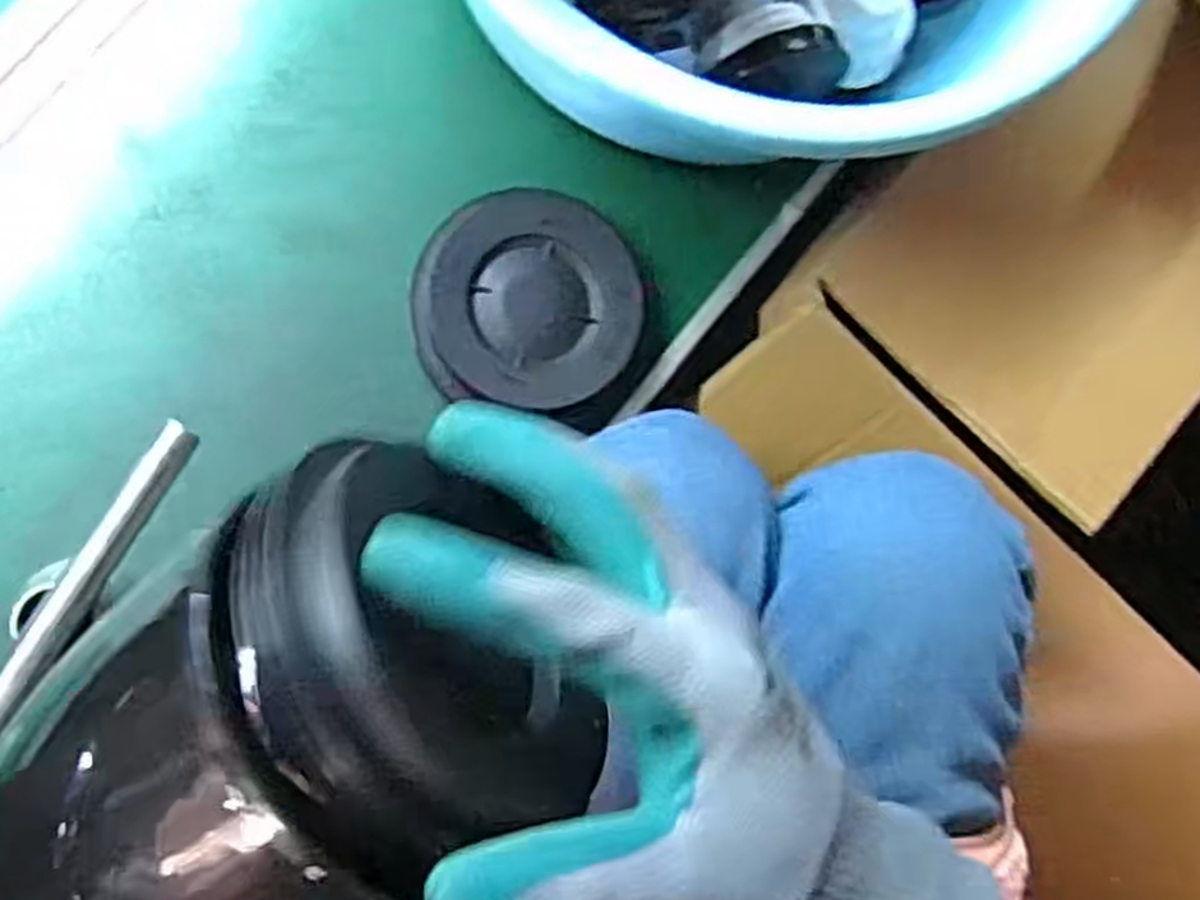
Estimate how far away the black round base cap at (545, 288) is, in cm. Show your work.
Edge pixels: (409, 302), (651, 302)
True span ≈ 12.4 cm
Span in the image = 651 − 409 = 242 px
Focal length ≈ 990 px
Distance from the camera = focal length × true span / span in the image = 990 × 12.4 / 242 = 50.7 cm
